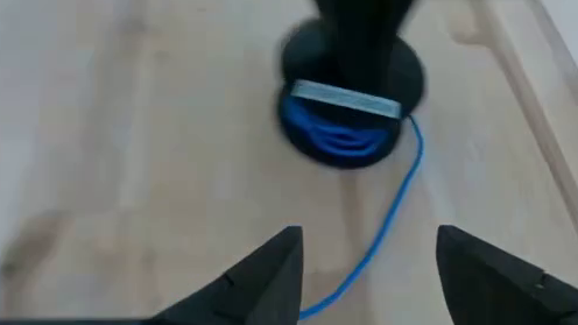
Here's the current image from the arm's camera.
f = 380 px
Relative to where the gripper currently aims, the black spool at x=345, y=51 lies 0.7 centimetres left and 5.3 centimetres up.
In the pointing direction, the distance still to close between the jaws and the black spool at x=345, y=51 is 6.6 centimetres.
